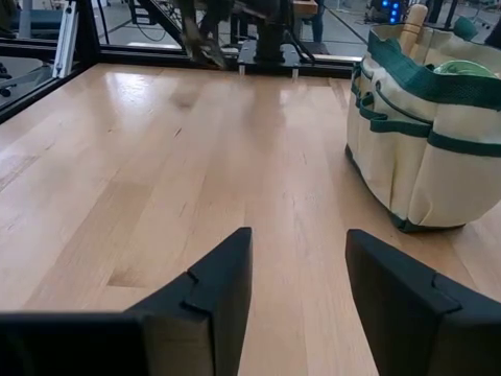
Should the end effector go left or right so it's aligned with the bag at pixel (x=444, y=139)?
right
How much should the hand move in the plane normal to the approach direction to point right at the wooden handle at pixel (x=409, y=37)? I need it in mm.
right: 122, then up: 78
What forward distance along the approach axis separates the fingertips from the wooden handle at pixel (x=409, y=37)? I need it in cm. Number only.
26.0
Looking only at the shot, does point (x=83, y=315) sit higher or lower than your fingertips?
lower
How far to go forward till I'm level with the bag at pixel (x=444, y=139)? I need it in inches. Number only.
5.8
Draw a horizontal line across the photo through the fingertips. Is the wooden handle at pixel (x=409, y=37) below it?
no
